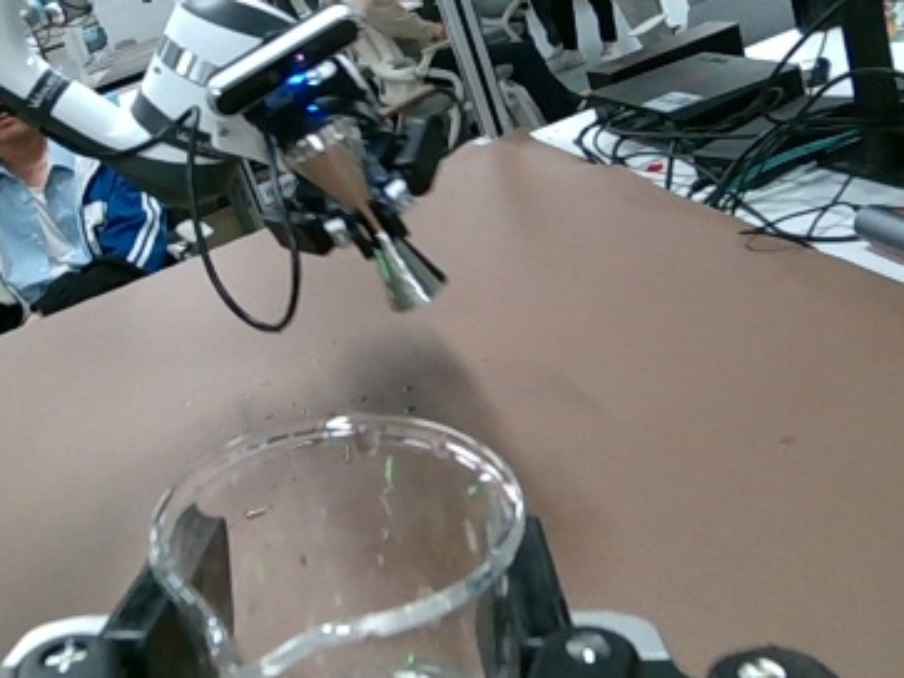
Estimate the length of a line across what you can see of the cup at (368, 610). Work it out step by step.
Physical span ≈ 4.4 cm
Edges: (180, 610), (504, 610)
Span in the image = 504 − 180 = 324 px
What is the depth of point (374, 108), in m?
0.674
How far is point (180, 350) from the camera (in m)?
1.067
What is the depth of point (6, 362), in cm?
124.1
